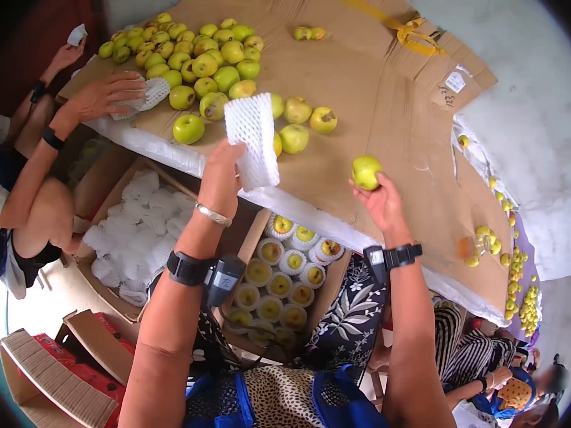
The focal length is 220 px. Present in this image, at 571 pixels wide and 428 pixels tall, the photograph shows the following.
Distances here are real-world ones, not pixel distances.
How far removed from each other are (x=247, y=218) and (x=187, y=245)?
0.448m

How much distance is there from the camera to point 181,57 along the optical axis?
39.7cm

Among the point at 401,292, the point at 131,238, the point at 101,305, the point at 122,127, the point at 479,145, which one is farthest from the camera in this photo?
the point at 479,145

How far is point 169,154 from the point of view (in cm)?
38.1

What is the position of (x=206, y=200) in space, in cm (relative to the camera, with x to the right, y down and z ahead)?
(-8.7, -1.5, 23.2)

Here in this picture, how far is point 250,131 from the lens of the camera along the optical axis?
0.872 ft

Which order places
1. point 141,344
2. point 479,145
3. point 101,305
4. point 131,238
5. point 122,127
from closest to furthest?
point 141,344
point 122,127
point 131,238
point 101,305
point 479,145

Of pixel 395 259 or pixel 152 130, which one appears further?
pixel 152 130

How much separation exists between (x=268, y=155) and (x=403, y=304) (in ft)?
1.039

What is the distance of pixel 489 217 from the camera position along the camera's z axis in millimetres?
663

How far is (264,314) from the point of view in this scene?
0.581m

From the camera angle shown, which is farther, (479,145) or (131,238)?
(479,145)

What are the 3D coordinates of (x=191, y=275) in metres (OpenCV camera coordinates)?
(-0.108, 0.070, 0.229)

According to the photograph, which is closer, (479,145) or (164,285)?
(164,285)

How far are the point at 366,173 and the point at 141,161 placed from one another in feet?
1.932

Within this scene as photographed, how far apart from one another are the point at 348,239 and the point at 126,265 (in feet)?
1.988

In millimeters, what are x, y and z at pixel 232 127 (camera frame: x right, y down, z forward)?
(-67, -111, 258)

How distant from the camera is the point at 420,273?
31.0 centimetres

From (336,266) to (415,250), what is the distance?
0.340 m

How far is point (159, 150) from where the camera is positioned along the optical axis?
14.94 inches

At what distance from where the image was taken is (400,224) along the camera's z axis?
331 millimetres

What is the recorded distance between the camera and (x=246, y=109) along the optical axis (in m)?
0.256

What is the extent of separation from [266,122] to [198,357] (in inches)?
14.56
